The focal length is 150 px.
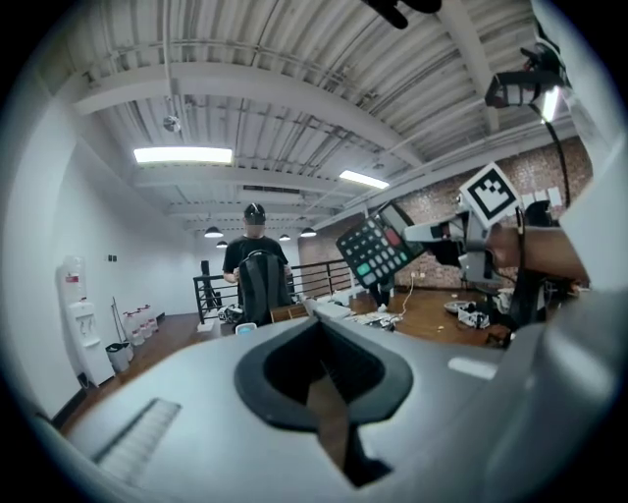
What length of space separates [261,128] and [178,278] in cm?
430.3

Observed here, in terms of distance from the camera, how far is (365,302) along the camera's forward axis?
299.0 cm

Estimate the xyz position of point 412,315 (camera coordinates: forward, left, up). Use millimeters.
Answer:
(1911, -1494, -1042)

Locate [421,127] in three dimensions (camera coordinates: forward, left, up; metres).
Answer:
(1.640, -1.683, 1.913)

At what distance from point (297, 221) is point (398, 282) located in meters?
3.654

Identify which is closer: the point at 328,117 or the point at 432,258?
the point at 328,117

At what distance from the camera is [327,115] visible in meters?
1.256

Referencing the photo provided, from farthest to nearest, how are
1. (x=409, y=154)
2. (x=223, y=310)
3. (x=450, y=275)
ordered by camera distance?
1. (x=450, y=275)
2. (x=409, y=154)
3. (x=223, y=310)

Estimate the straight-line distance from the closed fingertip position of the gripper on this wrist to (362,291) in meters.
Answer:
3.737

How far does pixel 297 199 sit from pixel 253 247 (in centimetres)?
283.8

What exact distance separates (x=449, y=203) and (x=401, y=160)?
4.384 feet

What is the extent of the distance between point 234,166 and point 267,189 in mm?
862

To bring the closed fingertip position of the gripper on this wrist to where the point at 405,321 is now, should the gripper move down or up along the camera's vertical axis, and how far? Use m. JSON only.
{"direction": "down", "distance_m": 1.012}

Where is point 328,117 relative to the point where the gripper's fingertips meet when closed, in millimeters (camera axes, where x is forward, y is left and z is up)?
(1174, -134, 1460)

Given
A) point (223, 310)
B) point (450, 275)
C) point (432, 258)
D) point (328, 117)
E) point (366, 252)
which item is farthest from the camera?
point (432, 258)

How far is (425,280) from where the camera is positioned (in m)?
2.847

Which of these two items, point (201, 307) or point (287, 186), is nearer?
point (201, 307)

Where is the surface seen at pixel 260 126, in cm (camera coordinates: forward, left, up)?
(158.9, 73.1, 163.6)

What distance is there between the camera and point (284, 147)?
2.101m

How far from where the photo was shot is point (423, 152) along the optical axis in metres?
2.274

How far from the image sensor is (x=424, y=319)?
1.699 meters

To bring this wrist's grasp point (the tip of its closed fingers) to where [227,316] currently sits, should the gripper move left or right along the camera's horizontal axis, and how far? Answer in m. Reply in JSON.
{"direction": "left", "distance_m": 0.593}

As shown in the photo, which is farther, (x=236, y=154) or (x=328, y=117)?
(x=236, y=154)

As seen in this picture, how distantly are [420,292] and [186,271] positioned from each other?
21.581ft

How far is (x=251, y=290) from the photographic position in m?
0.785

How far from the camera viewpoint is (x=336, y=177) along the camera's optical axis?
127.86 inches

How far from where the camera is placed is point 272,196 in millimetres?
3232
